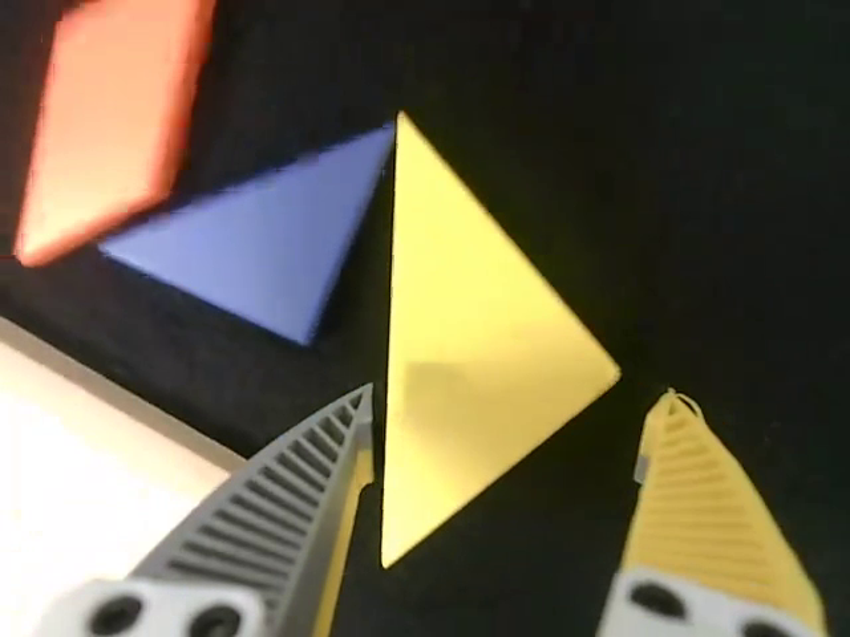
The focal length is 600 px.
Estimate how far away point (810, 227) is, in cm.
13.0
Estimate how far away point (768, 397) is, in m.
0.137
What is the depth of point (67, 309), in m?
0.136
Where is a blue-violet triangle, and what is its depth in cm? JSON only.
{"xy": [266, 239], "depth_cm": 13.0}
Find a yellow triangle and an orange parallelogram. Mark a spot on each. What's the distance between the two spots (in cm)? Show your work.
Yellow triangle: at (480, 373), depth ≈ 12.6 cm
Orange parallelogram: at (112, 126), depth ≈ 12.6 cm
Offset across the image ≈ 9.2 cm
Depth offset = 12.6 - 12.6 = 0.0 cm
Distance = √(offset across the image² + depth offset²) = √(9.2² + 0.0²) = 9.2 cm
